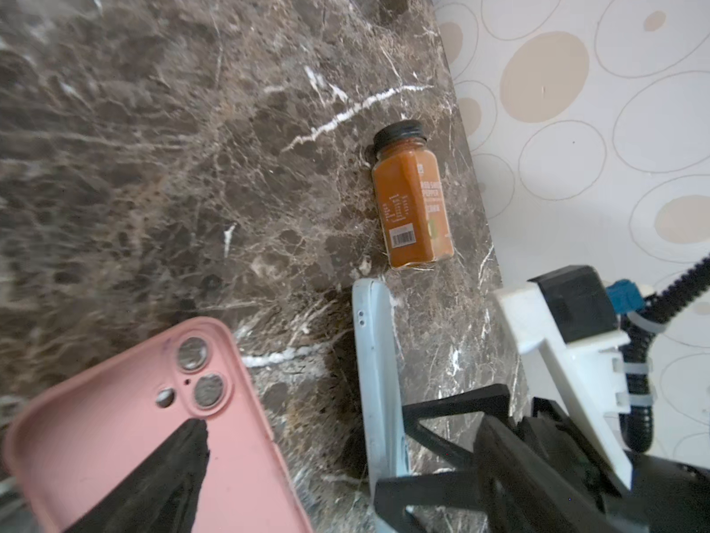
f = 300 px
Compute the depth of the case at (377, 383) in camera coordinates. Use cm.
16.6 centimetres
What is the depth separation between the surface at (109, 349) and the orange spice bottle at (412, 193), the farther of the two, in cm?
12.0 centimetres
How far into the scene is the surface at (459, 220), counting from the camera, in cm?
38.4 centimetres
